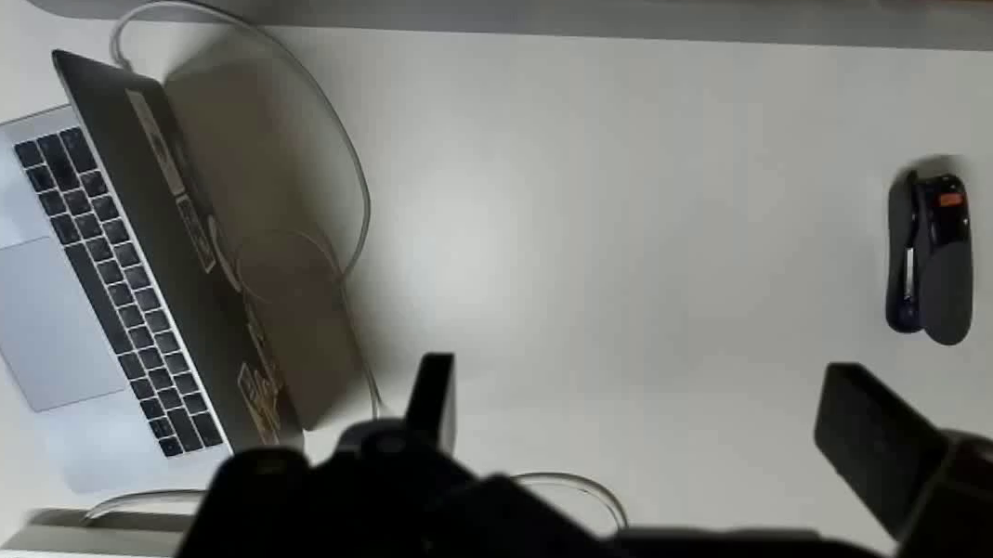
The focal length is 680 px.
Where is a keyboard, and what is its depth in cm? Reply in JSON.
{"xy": [120, 295], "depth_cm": 54.4}
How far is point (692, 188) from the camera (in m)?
0.535
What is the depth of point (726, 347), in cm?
57.8
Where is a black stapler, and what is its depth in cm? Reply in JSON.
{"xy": [933, 258], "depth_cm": 49.9}
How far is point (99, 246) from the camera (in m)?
0.531
